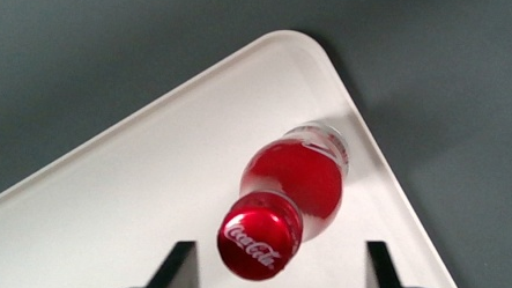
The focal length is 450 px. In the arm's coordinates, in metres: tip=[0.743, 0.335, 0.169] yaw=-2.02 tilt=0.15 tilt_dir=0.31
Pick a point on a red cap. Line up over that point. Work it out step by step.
Red cap: at (260, 235)
Where the gripper would land: (277, 258)
Offset right in the image ≈ -0.005 m
Offset up in the image ≈ 0.009 m
Image right, in the arm's axes = (cos(yaw), sin(yaw)) = (cos(-2.02), sin(-2.02)) = (-0.434, -0.901)
Image up, in the arm's axes = (-sin(yaw), cos(yaw)) = (0.901, -0.434)
Move = offset right · image right + offset up · image up = -0.005 · (-0.434, -0.901) + 0.009 · (0.901, -0.434) = (0.010, 0.001) m
New position = tip + move = (0.743, 0.335) + (0.010, 0.001) = (0.753, 0.336) m
Distance to move = √(0.010² + 0.001²) = 0.010 m
Lined up before moving (within 0.02 m)? 0.010 < 0.02, so yes
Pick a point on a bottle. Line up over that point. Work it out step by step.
Bottle: at (298, 183)
Where the gripper would land: (277, 258)
Offset right in the image ≈ 0.002 m
Offset up in the image ≈ 0.017 m
Image right, in the arm's axes = (cos(yaw), sin(yaw)) = (cos(-2.02), sin(-2.02)) = (-0.434, -0.901)
Image up, in the arm's axes = (-sin(yaw), cos(yaw)) = (0.901, -0.434)
Move = offset right · image right + offset up · image up = 0.002 · (-0.434, -0.901) + 0.017 · (0.901, -0.434) = (0.014, -0.009) m
New position = tip + move = (0.743, 0.335) + (0.014, -0.009) = (0.757, 0.326) m
Distance to move = √(0.014² + (-0.009)²) = 0.017 m
Lined up before moving (within 0.02 m)? 0.017 < 0.02, so yes
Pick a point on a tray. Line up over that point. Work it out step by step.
Tray: at (102, 212)
Where the gripper would land: (277, 258)
Offset right in the image ≈ -0.168 m
Offset up in the image ≈ -0.028 m (measured parallel to the ground, though from here the point appears above the landing spot)
Image right, in the arm's axes = (cos(yaw), sin(yaw)) = (cos(-2.02), sin(-2.02)) = (-0.434, -0.901)
Image up, in the arm's axes = (-sin(yaw), cos(yaw)) = (0.901, -0.434)
Move = offset right · image right + offset up · image up = -0.168 · (-0.434, -0.901) + (-0.028) · (0.901, -0.434) = (0.048, 0.164) m
New position = tip + move = (0.743, 0.335) + (0.048, 0.164) = (0.791, 0.499) m
Distance to move = √(0.048² + 0.164²) = 0.171 m
Lined up before moving (within 0.02 m)? 0.171 ≥ 0.02, so no
